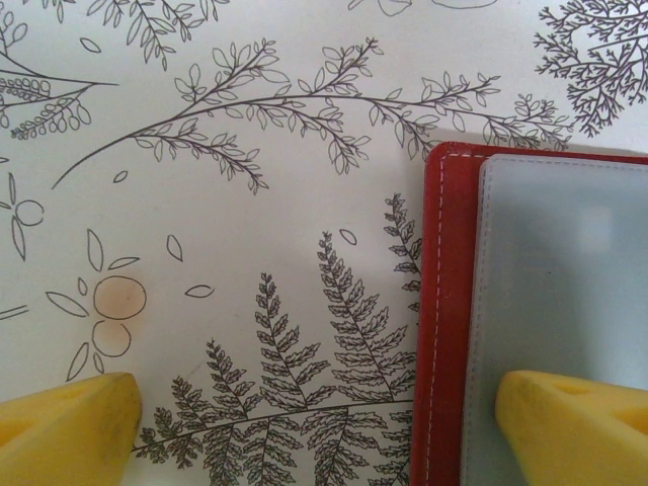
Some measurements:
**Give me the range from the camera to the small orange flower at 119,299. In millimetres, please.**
96 mm.

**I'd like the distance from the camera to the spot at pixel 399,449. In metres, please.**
0.098 m.

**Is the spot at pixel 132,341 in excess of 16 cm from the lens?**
No.

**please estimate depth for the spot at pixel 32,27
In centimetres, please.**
9.7 cm.

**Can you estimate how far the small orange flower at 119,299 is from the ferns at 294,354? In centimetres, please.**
4.5 cm.

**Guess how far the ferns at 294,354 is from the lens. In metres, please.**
0.097 m.

